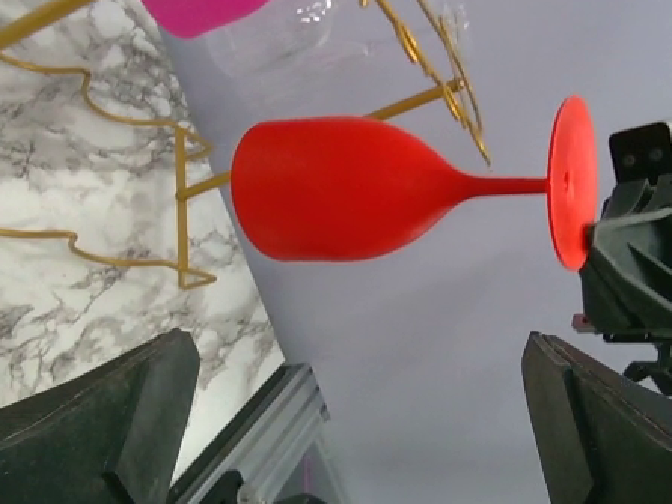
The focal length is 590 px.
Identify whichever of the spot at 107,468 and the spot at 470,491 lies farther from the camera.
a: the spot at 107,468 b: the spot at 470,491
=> b
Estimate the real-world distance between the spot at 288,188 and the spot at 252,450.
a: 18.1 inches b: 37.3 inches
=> a
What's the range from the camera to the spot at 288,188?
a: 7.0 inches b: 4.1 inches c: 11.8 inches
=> c
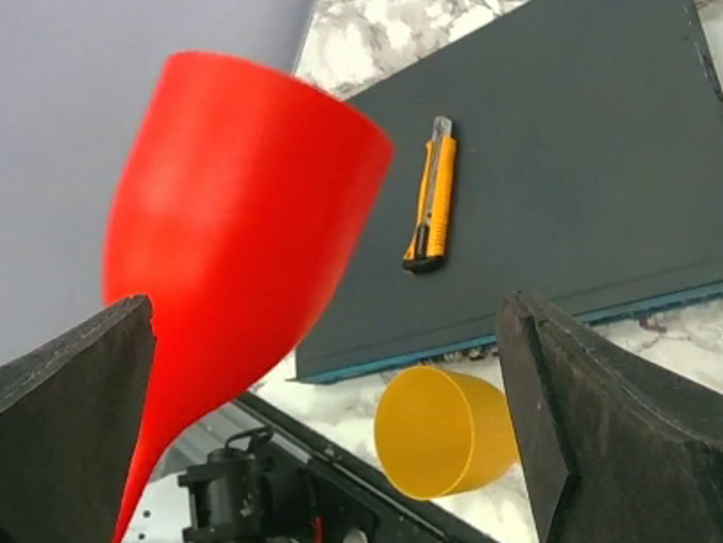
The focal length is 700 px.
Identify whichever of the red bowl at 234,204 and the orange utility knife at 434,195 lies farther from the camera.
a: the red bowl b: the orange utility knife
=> b
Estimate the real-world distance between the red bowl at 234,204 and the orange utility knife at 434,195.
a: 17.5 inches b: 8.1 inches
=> a
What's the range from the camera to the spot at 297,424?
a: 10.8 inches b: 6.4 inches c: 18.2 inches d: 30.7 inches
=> d
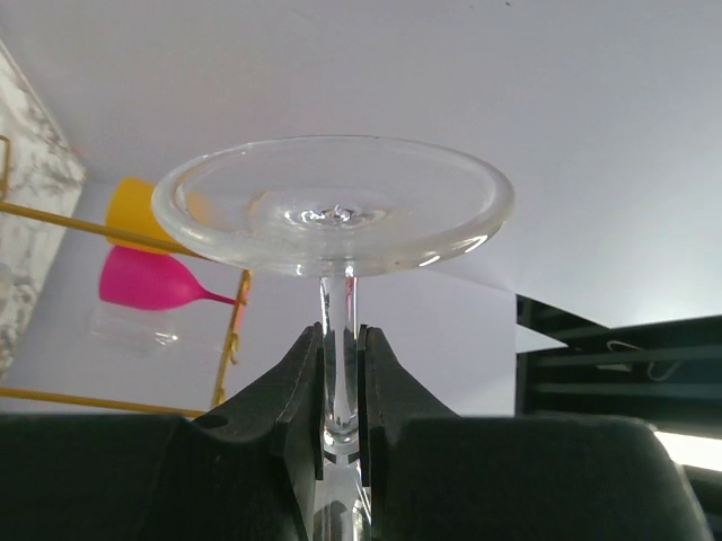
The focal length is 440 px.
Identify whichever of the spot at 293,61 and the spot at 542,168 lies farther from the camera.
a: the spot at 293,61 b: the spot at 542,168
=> b
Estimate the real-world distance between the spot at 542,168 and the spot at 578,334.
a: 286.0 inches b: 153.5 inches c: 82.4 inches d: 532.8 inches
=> c
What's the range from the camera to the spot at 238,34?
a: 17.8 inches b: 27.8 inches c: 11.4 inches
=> a
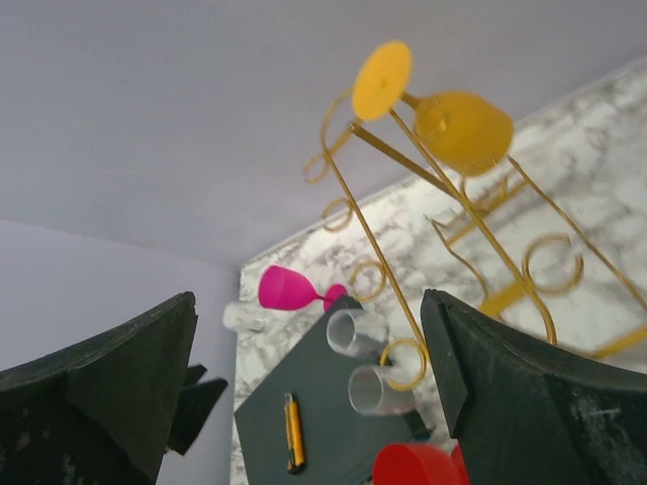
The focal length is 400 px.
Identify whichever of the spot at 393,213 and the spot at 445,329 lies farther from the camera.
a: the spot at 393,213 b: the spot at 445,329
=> a
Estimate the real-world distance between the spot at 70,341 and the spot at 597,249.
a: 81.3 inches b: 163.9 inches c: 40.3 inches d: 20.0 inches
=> c
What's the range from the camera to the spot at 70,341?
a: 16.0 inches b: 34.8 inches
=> b
